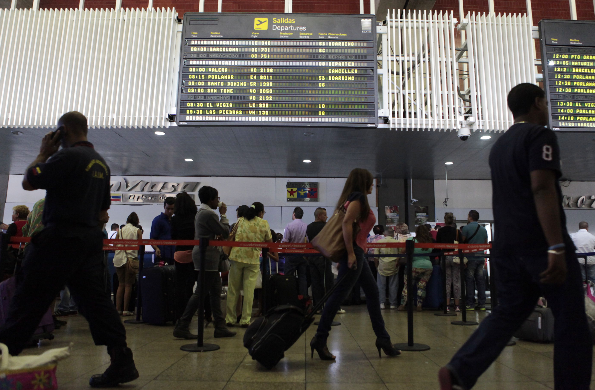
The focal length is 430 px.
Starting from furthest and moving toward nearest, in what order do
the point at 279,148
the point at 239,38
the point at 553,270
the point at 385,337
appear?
1. the point at 279,148
2. the point at 239,38
3. the point at 385,337
4. the point at 553,270

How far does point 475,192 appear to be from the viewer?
1148 centimetres

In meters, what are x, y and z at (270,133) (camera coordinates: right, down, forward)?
(-0.46, -1.04, 7.36)

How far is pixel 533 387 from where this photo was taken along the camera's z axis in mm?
2630

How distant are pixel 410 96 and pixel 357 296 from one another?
3.95 metres

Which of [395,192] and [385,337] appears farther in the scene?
[395,192]

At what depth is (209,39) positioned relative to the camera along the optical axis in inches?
253

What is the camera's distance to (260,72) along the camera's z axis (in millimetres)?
6315

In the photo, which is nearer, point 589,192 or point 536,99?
point 536,99

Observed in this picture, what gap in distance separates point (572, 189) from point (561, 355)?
38.1 ft

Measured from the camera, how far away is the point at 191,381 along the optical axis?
2.77 metres

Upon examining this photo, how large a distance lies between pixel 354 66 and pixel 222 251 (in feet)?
10.6

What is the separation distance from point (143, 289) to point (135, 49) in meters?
3.68

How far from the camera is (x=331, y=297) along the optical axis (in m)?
3.37

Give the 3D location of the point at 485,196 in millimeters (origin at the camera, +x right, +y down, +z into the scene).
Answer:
(5008, 46, 11485)

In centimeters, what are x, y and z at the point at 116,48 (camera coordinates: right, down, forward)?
(-279, -227, 677)

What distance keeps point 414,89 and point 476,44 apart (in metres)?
1.17

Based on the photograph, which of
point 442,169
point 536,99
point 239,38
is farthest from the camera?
point 442,169

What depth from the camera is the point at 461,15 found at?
717 centimetres

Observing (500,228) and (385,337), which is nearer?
(500,228)

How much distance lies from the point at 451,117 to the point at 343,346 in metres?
4.12

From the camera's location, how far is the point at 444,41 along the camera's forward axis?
6.92 meters

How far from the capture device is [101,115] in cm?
663
